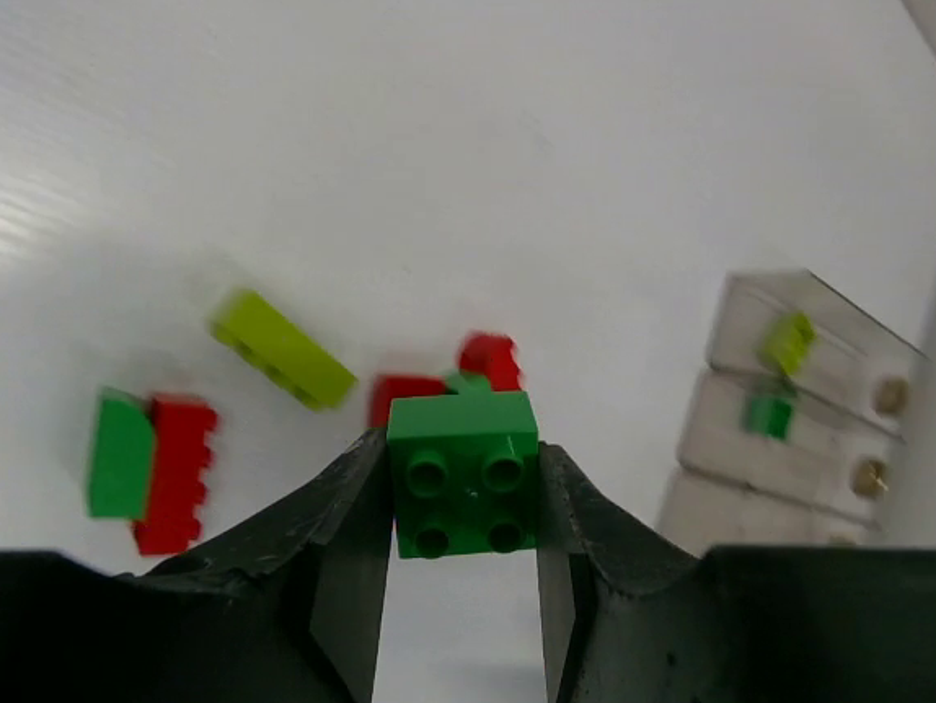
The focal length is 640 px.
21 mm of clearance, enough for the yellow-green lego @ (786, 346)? nope
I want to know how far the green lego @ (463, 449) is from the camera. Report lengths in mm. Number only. 134
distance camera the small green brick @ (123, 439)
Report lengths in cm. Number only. 24.4
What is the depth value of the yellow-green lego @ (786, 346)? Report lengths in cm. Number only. 51.0
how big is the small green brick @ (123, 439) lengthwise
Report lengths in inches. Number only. 1.9
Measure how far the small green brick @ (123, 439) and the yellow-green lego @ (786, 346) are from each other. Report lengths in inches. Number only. 18.3
